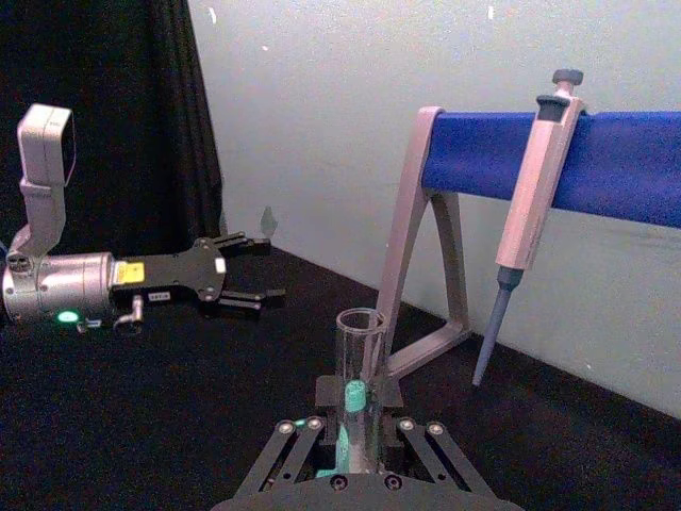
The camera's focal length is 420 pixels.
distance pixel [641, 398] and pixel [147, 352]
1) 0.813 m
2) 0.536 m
2

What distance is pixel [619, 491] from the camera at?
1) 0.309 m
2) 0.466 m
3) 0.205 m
1

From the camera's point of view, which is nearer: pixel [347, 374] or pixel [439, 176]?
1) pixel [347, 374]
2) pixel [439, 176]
1

